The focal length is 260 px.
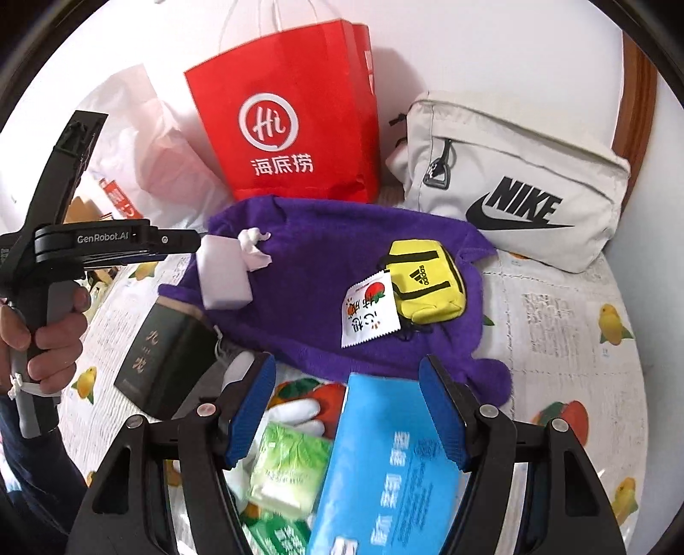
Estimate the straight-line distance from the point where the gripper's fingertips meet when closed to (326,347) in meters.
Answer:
0.123

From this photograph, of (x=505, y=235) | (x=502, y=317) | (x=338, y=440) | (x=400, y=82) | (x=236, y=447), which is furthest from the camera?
(x=400, y=82)

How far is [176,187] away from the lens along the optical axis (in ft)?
1.049

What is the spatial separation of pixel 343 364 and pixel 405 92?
388mm

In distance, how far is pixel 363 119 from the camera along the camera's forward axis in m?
0.268

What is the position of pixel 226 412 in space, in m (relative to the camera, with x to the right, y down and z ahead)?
(-0.039, 0.039, 0.071)

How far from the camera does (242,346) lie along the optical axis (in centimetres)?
25.4

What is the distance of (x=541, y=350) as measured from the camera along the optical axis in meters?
0.215

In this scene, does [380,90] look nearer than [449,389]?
No

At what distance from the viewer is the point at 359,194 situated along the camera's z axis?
1.101ft

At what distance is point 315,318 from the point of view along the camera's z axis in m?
0.271

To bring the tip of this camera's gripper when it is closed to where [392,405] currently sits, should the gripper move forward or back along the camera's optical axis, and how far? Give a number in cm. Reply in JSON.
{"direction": "forward", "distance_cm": 3.0}

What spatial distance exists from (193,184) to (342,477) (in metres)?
0.428

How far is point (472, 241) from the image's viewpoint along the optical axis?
272 millimetres

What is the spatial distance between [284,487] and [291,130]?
0.364 meters

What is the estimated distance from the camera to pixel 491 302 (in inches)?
10.18

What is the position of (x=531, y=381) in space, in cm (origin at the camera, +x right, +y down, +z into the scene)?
(17.8, 8.8, 19.9)

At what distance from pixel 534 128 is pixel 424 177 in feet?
0.516

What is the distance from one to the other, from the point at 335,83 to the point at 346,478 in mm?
351

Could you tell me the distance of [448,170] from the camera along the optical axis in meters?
0.271

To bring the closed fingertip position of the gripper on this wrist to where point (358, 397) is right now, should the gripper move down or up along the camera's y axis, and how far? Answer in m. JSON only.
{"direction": "down", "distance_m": 0.036}

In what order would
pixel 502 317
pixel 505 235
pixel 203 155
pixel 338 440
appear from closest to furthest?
1. pixel 338 440
2. pixel 502 317
3. pixel 505 235
4. pixel 203 155

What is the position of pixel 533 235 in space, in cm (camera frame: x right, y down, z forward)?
(22.5, -6.7, 25.6)

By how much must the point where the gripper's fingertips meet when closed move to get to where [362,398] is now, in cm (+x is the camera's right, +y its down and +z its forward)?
(0.9, 3.6, 3.7)

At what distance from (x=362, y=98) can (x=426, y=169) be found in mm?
118

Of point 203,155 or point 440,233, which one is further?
point 203,155

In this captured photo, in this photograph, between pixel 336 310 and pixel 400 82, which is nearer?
pixel 336 310
